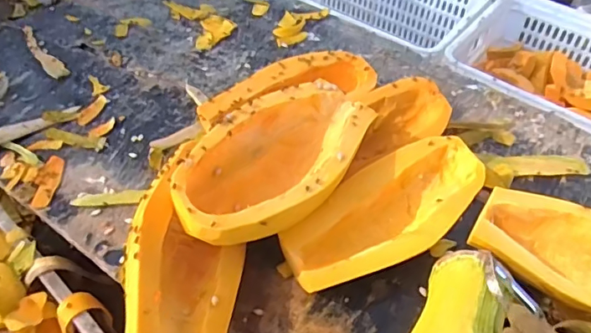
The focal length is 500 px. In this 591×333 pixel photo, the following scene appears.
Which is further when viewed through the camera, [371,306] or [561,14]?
[561,14]

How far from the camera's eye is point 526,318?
16.51 inches

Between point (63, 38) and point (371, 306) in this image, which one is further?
point (63, 38)

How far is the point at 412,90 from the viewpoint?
2.266ft

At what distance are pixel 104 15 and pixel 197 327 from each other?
69.1cm

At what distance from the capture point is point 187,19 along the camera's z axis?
36.91 inches

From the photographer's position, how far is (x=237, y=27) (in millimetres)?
919

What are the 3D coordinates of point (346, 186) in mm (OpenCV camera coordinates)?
(61, 23, 598)

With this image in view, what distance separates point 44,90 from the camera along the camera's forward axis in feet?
2.65

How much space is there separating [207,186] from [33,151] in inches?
12.49

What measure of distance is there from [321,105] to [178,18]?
44.2cm

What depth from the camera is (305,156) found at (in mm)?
627

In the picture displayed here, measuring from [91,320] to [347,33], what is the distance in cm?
61.6

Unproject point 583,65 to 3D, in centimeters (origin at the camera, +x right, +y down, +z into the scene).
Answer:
(62.5, -21.9, 105.9)

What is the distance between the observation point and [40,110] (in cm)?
77.4

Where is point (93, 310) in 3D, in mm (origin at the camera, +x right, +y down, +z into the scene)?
(-234, 167, 600)

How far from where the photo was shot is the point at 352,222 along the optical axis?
0.59m

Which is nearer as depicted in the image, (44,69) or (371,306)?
(371,306)

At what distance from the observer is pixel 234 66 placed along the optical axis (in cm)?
84.7

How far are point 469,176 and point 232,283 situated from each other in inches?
12.11

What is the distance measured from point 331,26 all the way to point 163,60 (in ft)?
0.99

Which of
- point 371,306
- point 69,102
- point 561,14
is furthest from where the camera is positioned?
point 561,14

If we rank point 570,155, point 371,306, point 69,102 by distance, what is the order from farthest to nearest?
point 69,102 > point 570,155 > point 371,306
